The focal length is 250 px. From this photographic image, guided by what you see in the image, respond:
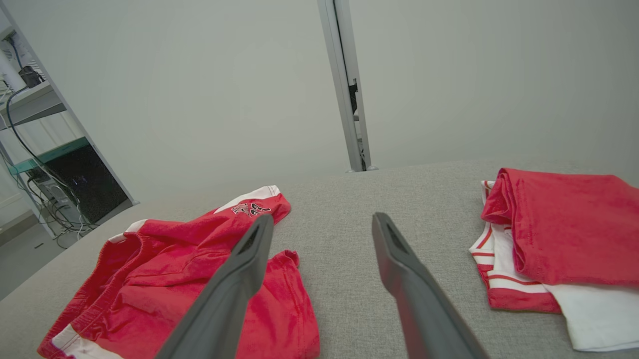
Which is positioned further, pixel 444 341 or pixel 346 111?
pixel 346 111

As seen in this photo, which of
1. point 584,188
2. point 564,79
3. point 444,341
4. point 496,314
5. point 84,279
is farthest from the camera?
point 564,79

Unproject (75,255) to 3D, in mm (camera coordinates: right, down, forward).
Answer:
(-519, 121, 503)

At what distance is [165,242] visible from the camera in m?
0.377

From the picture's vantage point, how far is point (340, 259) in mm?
288

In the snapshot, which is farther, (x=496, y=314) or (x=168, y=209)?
(x=168, y=209)

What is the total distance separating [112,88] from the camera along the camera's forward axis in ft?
2.569

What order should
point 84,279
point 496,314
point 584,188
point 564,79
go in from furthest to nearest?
1. point 564,79
2. point 84,279
3. point 584,188
4. point 496,314

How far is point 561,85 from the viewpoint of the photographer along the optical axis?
56.4 cm

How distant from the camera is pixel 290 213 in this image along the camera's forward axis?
1.309ft

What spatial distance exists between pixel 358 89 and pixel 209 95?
0.455 metres

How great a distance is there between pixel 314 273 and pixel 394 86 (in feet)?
1.895

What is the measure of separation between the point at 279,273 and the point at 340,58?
0.600 m

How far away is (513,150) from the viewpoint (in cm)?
67.1

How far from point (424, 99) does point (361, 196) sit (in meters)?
0.426

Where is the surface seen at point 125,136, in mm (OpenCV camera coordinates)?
(-708, -226, 882)

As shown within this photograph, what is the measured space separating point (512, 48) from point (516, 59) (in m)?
0.028

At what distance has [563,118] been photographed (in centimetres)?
59.9

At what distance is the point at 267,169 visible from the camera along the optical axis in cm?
86.0

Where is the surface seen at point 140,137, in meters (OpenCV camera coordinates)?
(-0.647, -0.222, 0.874)

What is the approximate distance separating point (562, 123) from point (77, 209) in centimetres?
205.8

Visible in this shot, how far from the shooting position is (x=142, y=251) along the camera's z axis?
348 millimetres

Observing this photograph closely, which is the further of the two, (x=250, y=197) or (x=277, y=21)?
(x=277, y=21)
